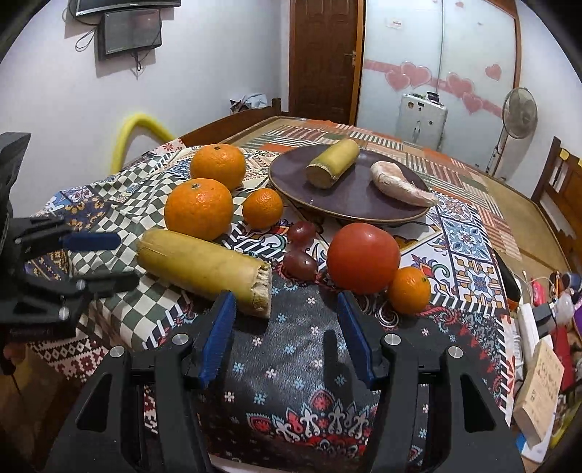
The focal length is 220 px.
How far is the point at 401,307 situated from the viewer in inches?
5.16

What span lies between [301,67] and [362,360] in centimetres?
296.5

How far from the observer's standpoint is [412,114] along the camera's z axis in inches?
50.30

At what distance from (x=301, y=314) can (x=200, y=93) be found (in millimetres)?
1799

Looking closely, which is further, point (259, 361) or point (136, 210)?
point (136, 210)

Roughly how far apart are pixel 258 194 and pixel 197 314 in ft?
0.363

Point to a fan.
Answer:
[516,113]

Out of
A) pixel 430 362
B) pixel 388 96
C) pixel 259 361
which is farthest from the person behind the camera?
pixel 388 96

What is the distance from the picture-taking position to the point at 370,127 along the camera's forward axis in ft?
5.941

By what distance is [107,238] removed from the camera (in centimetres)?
15.6

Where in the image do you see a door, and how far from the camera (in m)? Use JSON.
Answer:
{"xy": [323, 58], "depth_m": 1.933}

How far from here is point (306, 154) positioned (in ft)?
0.985

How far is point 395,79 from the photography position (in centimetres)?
140.3

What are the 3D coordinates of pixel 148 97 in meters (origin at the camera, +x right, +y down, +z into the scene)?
(-0.824, -0.872, 0.967)

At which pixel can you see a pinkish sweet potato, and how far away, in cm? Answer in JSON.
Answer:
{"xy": [402, 189], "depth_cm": 20.6}

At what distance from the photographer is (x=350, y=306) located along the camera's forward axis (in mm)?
100

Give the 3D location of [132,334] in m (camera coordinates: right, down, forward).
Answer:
(-0.107, 0.065, 0.122)

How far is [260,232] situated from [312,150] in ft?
0.569

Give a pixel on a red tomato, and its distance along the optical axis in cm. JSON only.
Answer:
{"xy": [362, 257], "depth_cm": 12.8}

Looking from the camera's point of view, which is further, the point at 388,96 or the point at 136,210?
the point at 388,96

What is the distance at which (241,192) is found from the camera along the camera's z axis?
0.258 m

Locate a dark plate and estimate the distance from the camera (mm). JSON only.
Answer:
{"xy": [349, 204], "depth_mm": 226}
